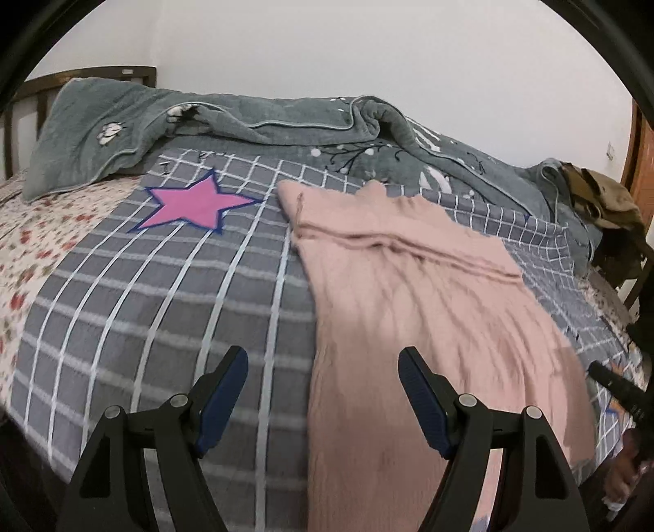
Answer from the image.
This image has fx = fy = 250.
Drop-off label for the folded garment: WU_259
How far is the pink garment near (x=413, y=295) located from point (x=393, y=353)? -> ~6.7 centimetres
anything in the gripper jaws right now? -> No, both grippers in the foreground are open and empty.
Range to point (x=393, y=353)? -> Maybe 16.3 centimetres.
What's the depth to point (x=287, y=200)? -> Maybe 30.8 centimetres.
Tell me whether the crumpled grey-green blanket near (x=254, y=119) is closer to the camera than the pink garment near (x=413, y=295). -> No
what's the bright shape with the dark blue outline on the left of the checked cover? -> It's a pink star on the bedding.
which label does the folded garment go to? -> The folded garment goes to WU_259.
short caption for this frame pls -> Two open grippers over a bed with clothing
